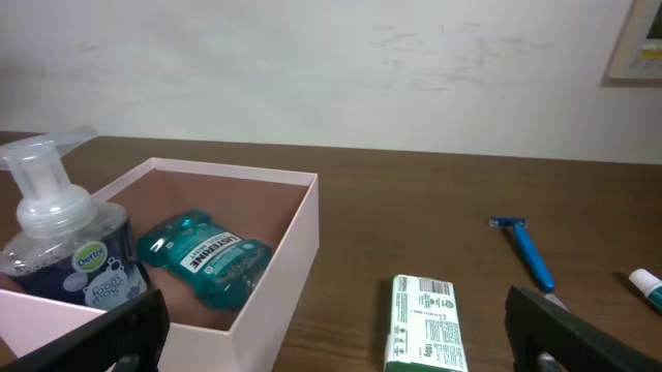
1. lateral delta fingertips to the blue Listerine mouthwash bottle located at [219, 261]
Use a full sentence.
Centering the tool tip on the blue Listerine mouthwash bottle located at [219, 261] calls for a sideways translation of 9.9 cm left.
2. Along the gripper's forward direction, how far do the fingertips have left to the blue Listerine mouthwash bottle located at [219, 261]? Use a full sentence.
Projected onto the approach axis, the distance from the fingertips to the blue Listerine mouthwash bottle located at [219, 261] comes to 17.5 cm.
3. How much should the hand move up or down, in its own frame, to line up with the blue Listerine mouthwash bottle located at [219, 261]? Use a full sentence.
The gripper's vertical error to the blue Listerine mouthwash bottle located at [219, 261], expressed in its own frame, is 11.9 cm down.
